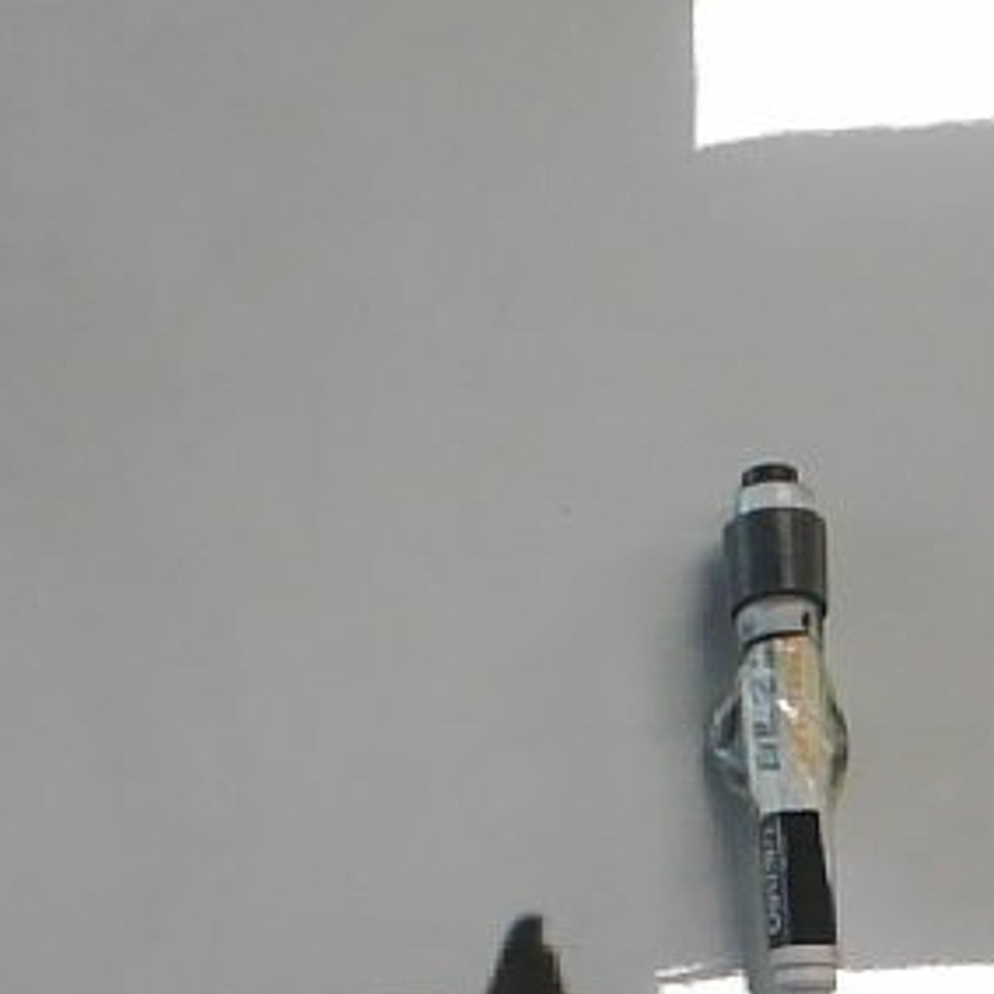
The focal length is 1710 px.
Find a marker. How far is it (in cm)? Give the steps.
Pixel: (778, 729)
Endpoints: (736, 782), (838, 782)
Span in pixels = 838 - 736 = 102 px
True span ≈ 2.1 cm
Distance from the camera = focal length · true span / span in pixels = 1710 · 2.1 / 102 = 35.2 cm
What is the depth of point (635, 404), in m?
0.412
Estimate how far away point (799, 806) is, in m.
0.357
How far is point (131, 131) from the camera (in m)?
0.435
